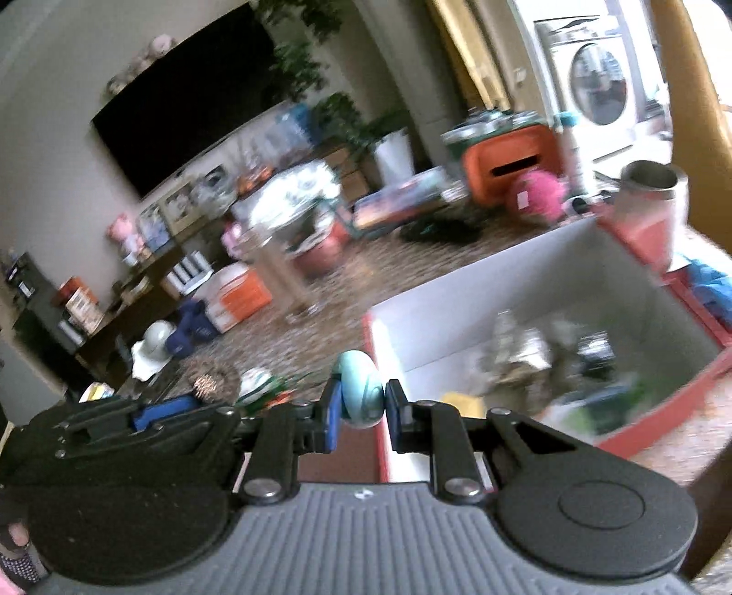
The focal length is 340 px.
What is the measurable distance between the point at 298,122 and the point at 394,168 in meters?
0.59

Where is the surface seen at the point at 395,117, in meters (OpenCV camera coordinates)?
(0.178, -0.999, 1.636)

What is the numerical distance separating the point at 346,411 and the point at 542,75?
1.68 meters

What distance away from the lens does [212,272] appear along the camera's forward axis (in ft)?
6.49

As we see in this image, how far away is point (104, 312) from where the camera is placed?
6.855ft

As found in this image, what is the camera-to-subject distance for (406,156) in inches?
67.87

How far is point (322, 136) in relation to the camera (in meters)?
1.77

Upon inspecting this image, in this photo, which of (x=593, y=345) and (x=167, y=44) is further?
(x=167, y=44)

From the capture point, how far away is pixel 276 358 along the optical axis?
0.54m

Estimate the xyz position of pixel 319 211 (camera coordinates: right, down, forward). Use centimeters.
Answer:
(-7.8, -16.9, 60.0)

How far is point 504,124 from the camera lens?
1.540 feet

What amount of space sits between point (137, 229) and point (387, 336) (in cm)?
224.3

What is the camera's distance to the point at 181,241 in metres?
1.82

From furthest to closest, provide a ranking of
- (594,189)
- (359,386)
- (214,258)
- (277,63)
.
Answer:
1. (214,258)
2. (277,63)
3. (594,189)
4. (359,386)

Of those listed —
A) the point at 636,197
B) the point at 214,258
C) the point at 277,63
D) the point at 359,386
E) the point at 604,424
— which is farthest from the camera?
the point at 214,258

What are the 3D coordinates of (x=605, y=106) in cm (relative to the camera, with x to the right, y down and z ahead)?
(132.7, -107.9, 127.6)

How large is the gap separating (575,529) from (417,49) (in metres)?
1.76

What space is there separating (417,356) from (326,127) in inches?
67.95

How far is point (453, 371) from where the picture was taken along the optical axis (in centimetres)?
37.2

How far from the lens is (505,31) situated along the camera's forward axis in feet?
3.42

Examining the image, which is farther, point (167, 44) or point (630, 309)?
point (167, 44)

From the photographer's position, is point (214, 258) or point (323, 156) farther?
point (214, 258)

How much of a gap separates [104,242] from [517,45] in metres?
2.73
